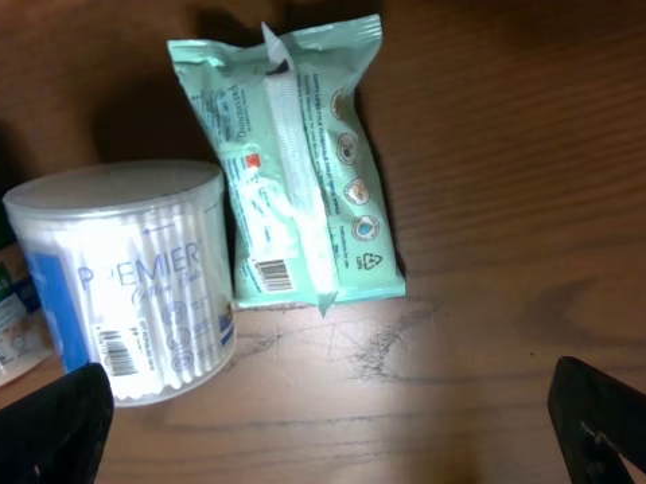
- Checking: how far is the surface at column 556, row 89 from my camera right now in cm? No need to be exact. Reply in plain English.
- From where the picture was taken, the surface at column 556, row 89 is about 19 cm away.
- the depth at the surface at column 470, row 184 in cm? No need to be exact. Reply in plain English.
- The surface at column 470, row 184 sits 21 cm from the camera.
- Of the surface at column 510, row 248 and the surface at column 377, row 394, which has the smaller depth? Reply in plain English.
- Of the surface at column 510, row 248 and the surface at column 377, row 394, nearest the camera position is the surface at column 510, row 248.
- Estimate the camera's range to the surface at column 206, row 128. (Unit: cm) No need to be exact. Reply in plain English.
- In camera coordinates, the surface at column 206, row 128 has a depth of 17 cm.
